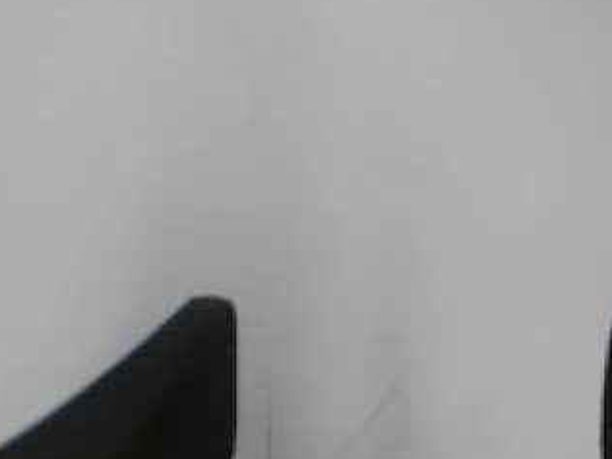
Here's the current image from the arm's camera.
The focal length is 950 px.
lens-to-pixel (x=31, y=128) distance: 44.0 cm
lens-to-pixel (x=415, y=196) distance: 40.3 cm
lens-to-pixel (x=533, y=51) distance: 43.2 cm
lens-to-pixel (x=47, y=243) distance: 41.1 cm
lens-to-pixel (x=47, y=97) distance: 44.8 cm
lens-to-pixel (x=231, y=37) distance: 45.5 cm
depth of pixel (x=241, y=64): 44.7 cm
